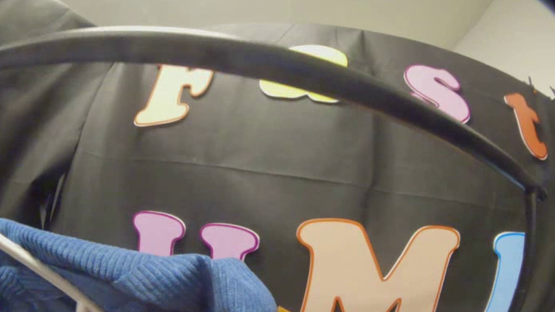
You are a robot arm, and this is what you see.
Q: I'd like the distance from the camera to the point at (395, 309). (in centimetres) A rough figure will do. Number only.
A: 38
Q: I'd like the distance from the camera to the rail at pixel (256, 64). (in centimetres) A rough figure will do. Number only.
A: 8
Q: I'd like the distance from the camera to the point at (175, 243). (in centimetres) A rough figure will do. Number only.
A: 47
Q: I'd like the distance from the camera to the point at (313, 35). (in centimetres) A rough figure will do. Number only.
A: 78
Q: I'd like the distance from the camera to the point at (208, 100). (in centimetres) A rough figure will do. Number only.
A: 66
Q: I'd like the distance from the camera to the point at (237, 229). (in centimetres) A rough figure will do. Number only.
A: 46
